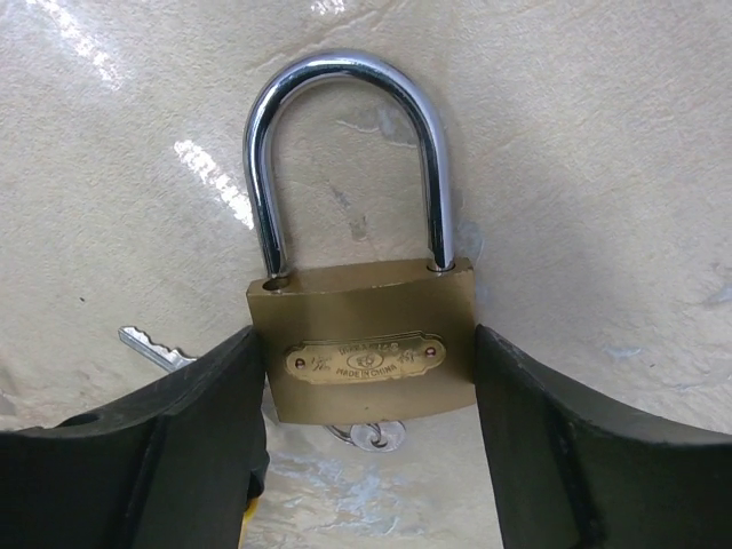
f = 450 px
Looking at the point at (654, 326) and the point at (395, 479), what sits nearer the lens is the point at (654, 326).
Going straight from the point at (295, 359) to the point at (654, 326) covers 122 millimetres.
The image puts the point at (38, 48) at a depth of 114 millimetres.
The 3D distance between the point at (598, 208) and the point at (662, 26) comes to 48 millimetres.
Looking at the point at (662, 26) and the point at (598, 208), what sits nearer the lens is the point at (662, 26).
